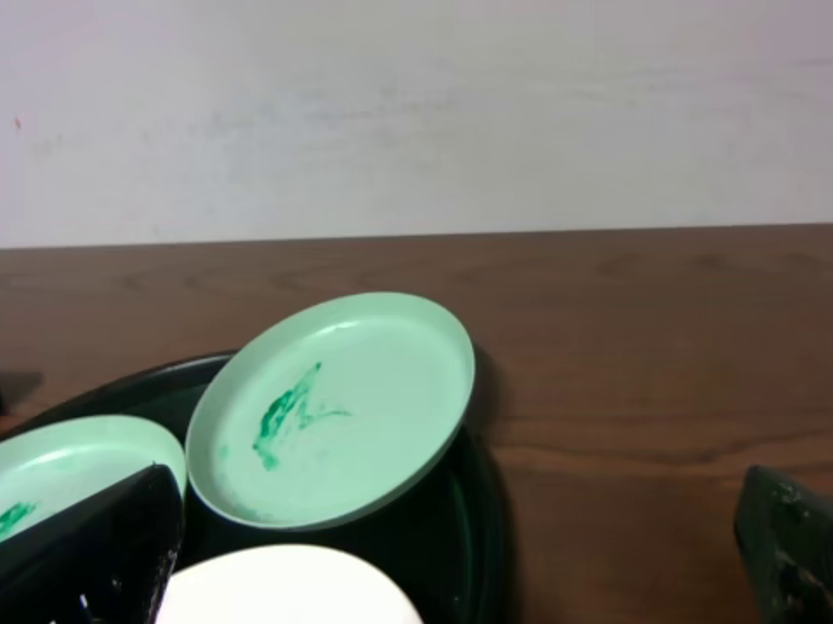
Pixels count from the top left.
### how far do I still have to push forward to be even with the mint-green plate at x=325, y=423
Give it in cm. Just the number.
21.8

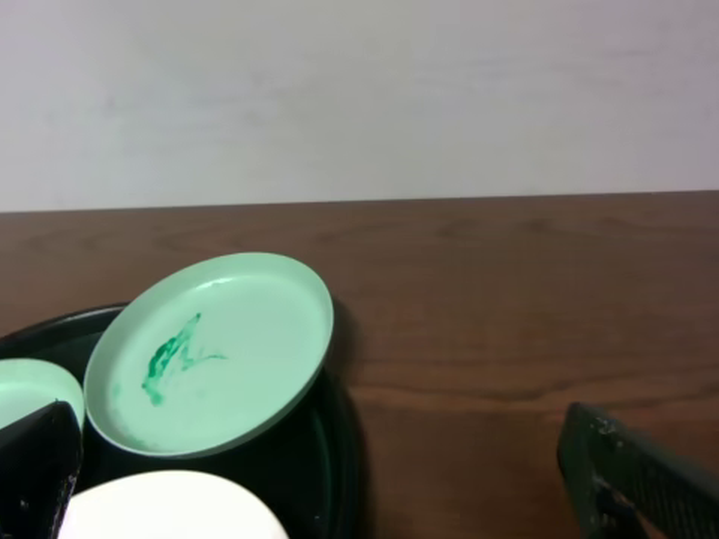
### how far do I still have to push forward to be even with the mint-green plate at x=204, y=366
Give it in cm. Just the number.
21.8

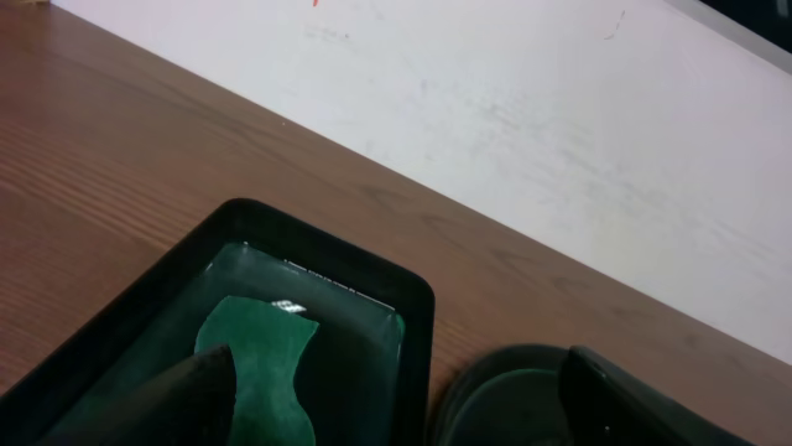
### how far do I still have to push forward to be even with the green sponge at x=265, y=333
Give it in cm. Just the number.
12.4

